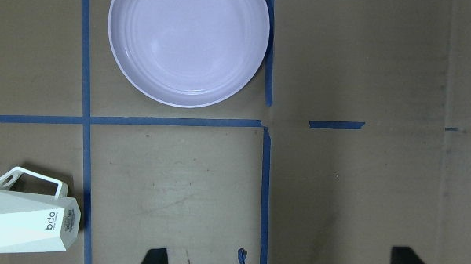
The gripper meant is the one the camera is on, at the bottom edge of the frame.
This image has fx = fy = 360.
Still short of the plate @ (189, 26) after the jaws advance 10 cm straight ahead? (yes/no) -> Yes.
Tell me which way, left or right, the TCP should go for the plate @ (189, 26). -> From what I can see, left.
